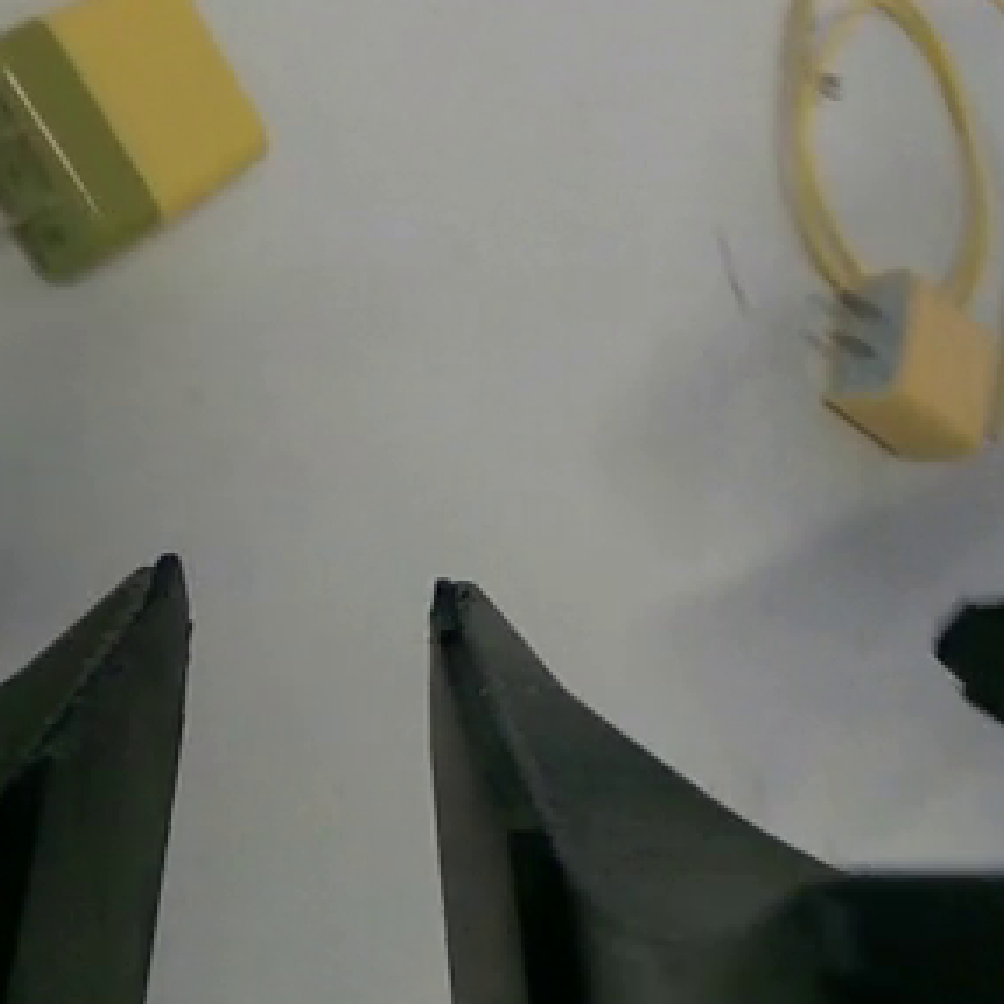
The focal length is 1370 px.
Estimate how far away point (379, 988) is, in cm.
27.5
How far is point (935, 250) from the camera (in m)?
0.445
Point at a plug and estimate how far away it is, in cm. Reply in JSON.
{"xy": [907, 348], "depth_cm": 37.8}
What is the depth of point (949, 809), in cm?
40.8
